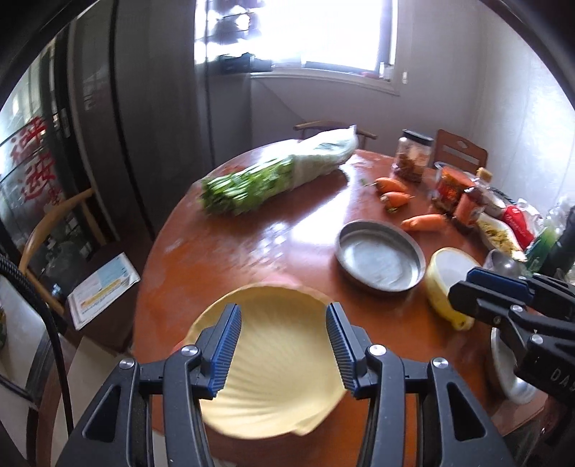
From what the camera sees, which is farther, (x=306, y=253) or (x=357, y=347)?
(x=306, y=253)

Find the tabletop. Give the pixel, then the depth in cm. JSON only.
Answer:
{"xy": [288, 244], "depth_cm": 31.9}

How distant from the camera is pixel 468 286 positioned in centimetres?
9.6

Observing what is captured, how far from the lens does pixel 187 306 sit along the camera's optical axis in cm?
23.5

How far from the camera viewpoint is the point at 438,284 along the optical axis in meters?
0.218

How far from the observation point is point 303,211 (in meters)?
0.382

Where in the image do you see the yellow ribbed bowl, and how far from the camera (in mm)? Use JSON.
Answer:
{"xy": [280, 363], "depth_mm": 182}

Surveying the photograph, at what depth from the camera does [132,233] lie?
4.088 feet

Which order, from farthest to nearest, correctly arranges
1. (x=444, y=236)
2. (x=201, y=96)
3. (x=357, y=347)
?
1. (x=201, y=96)
2. (x=444, y=236)
3. (x=357, y=347)

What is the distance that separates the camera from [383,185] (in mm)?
440

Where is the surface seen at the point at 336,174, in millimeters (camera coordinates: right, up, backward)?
(128, 191, -513)

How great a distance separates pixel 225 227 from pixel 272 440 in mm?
298

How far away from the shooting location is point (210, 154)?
2.788ft

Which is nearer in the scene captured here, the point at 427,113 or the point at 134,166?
the point at 134,166

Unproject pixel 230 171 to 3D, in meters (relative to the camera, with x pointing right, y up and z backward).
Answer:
(-0.132, 0.193, -0.497)

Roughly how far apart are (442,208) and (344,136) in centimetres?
31.1

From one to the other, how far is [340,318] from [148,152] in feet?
3.555

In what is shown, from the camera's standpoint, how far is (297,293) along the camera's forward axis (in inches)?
8.43

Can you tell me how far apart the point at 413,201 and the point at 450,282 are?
0.829ft
